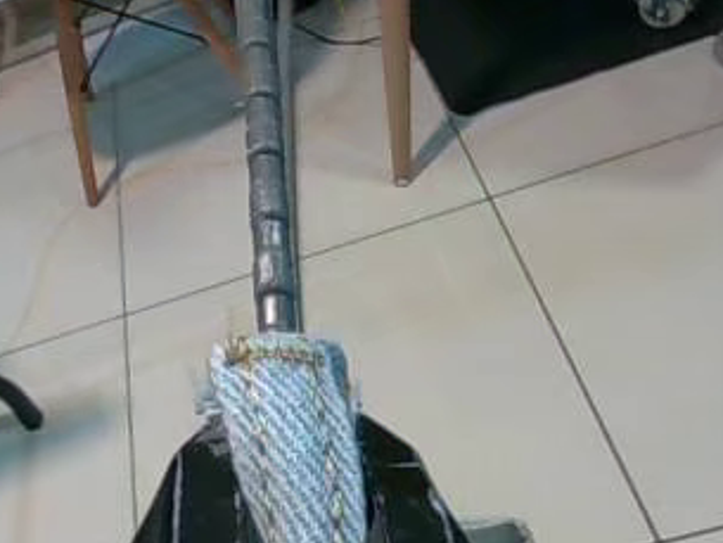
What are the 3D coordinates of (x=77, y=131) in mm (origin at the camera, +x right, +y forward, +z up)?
(-471, 1546, 233)

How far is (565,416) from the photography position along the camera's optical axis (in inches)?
43.15

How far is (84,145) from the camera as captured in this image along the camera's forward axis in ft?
5.114

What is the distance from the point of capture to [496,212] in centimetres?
134.7

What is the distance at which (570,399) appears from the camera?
1.109 m

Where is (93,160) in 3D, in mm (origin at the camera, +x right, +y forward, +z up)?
(-478, 1670, 200)

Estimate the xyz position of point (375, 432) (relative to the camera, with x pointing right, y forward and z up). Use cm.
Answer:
(0.1, 9.2, -1.5)

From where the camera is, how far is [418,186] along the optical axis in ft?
4.630

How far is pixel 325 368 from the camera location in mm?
88

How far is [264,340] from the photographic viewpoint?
8.9 centimetres

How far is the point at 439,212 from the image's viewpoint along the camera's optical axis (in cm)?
136.8

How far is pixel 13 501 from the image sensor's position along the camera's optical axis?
116.9 cm
